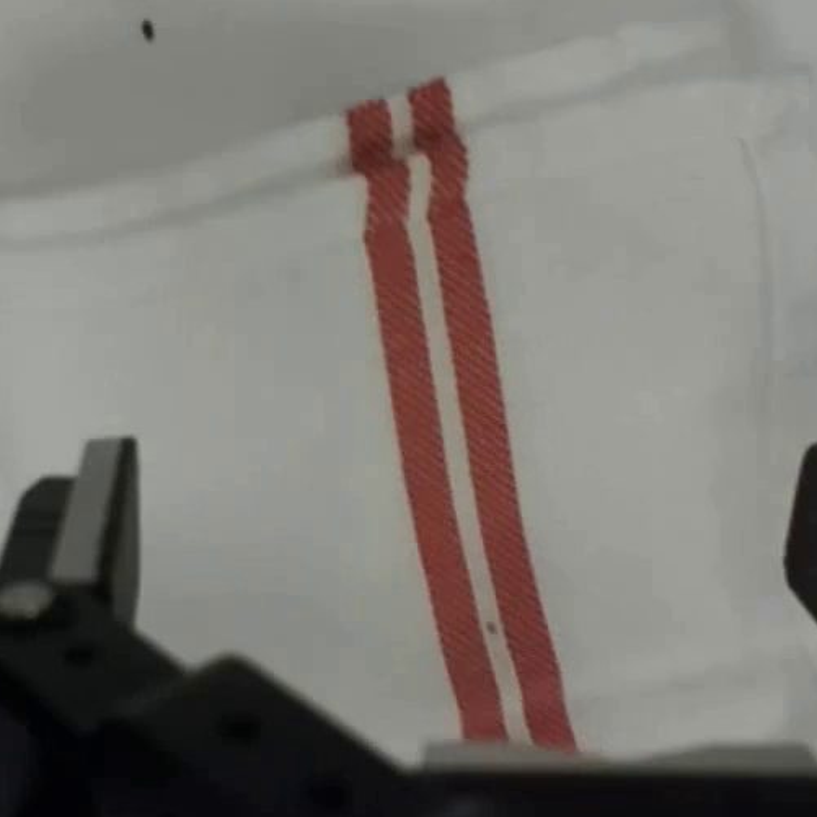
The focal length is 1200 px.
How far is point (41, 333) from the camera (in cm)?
24.2
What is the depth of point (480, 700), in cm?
27.5
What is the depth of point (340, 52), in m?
0.239
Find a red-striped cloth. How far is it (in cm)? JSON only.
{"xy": [434, 325], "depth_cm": 25.5}
